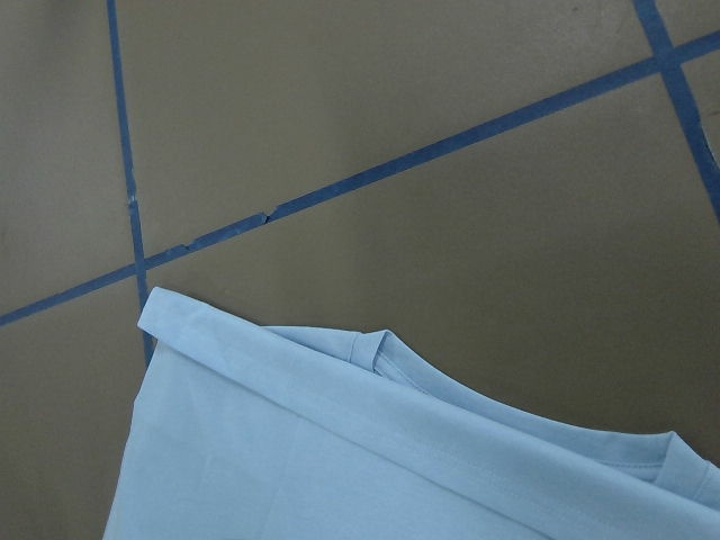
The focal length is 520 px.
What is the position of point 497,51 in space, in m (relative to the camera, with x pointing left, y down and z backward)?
(-0.085, -0.135, -0.323)

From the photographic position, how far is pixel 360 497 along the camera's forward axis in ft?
1.025

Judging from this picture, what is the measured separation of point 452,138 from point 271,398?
0.678 feet

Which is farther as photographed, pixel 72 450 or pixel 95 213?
pixel 95 213

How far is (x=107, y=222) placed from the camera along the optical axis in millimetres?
449

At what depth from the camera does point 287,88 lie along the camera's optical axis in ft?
1.275

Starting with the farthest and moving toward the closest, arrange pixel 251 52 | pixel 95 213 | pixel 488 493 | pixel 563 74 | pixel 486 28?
pixel 95 213
pixel 251 52
pixel 486 28
pixel 563 74
pixel 488 493

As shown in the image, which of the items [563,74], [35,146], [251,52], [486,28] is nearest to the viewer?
[563,74]

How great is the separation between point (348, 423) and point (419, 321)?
77 mm

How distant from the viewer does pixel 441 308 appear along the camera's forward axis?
31.3 cm

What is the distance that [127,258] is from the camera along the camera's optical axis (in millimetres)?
431

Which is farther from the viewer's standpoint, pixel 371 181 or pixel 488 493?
pixel 371 181

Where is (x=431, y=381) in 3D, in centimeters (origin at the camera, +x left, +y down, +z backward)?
(-4.1, 6.7, -30.8)

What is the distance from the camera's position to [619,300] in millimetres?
273

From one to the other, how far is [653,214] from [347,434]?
21.4 centimetres

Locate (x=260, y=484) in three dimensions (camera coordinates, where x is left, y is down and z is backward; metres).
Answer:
(0.067, 0.143, -0.344)

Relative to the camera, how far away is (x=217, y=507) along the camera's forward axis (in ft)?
1.166

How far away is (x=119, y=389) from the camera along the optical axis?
0.413 metres

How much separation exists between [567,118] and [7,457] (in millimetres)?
527

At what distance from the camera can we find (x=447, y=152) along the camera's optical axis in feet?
1.070

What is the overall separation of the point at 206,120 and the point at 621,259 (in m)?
0.319

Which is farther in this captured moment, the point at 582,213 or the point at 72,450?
the point at 72,450

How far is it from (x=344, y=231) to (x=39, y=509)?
0.354 meters
